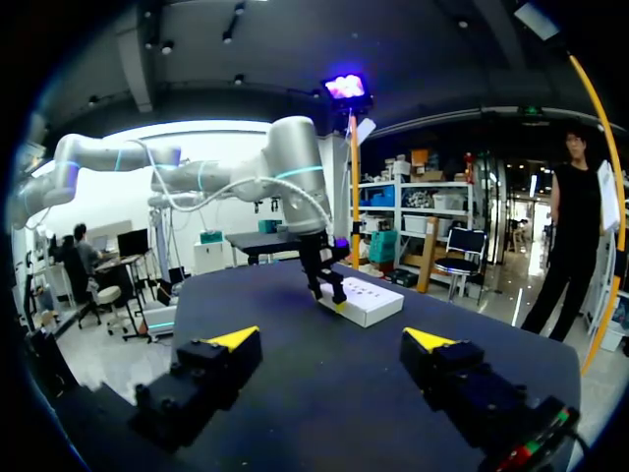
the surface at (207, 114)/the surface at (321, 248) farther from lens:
surface at (207, 114)
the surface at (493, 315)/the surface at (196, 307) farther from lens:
surface at (493, 315)
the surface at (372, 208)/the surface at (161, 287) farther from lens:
surface at (372, 208)
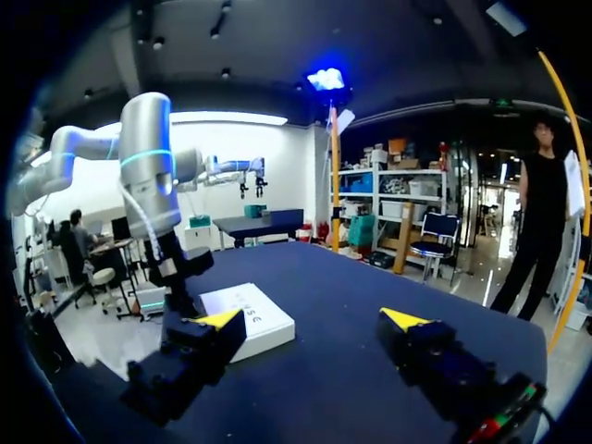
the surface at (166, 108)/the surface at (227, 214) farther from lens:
surface at (227, 214)
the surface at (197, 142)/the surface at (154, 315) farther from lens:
surface at (197, 142)
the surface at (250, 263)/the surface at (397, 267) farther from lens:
surface at (397, 267)
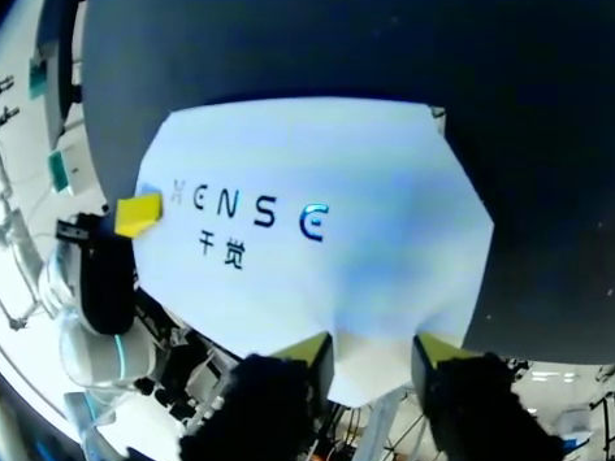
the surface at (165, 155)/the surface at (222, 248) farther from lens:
surface at (165, 155)
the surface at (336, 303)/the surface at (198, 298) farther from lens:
surface at (198, 298)
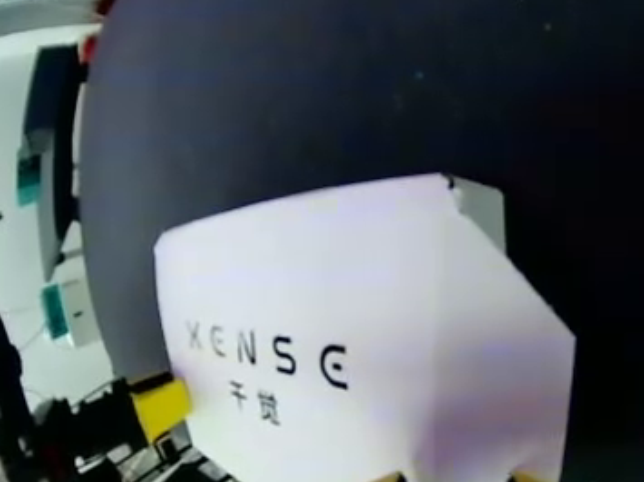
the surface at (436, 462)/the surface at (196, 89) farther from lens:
surface at (196, 89)
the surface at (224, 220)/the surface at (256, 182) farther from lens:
surface at (256, 182)
